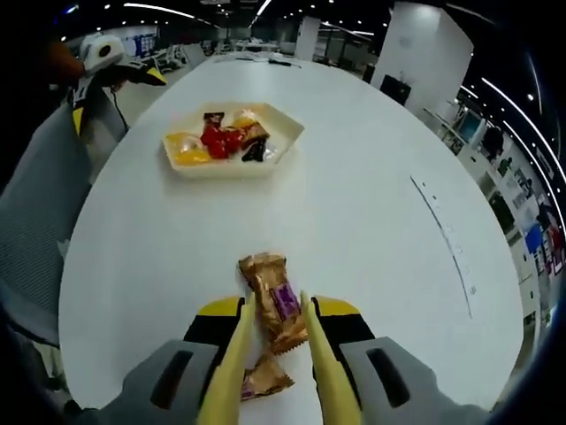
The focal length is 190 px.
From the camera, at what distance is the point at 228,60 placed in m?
0.844

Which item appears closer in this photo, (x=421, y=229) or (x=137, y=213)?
(x=137, y=213)

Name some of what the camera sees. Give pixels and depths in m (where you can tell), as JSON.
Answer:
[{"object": "brown-and-purple wrapped snack", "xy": [271, 300], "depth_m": 0.133}, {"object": "white table", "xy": [355, 220], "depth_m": 0.214}, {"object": "tray", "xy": [287, 142]}]

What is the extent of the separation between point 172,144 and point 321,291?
0.256m

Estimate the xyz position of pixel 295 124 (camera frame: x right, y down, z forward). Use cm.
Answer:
(2.6, -14.6, 27.0)

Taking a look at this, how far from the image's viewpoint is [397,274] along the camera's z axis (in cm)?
17.7

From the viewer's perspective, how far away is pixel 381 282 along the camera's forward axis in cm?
17.0

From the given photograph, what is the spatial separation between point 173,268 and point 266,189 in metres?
0.136

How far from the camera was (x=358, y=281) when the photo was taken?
16.9 cm

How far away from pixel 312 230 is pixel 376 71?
11.029 feet

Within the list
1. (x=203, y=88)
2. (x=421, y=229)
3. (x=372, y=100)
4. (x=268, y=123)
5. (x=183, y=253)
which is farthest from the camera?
(x=372, y=100)

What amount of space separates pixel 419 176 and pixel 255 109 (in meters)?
0.368

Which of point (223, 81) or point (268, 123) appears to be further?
point (223, 81)

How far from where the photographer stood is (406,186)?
0.927ft

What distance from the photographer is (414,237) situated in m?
0.214

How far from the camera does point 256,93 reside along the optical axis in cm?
43.4

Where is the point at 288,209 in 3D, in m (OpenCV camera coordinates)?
(0.010, -0.008, 0.209)

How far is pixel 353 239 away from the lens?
0.648 feet
